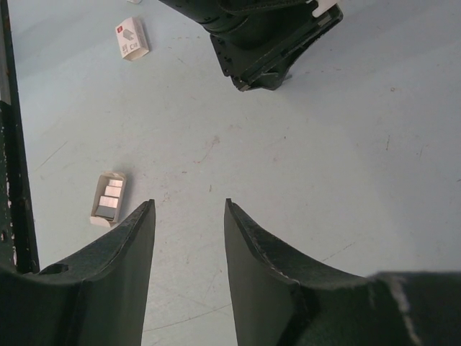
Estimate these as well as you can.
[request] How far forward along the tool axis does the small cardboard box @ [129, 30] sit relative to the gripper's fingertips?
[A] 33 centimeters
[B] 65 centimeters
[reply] A
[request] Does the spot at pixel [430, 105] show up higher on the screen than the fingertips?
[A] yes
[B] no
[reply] A
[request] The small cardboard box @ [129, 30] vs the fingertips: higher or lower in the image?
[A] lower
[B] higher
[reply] B
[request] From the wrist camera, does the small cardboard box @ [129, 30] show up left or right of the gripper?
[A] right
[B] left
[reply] B
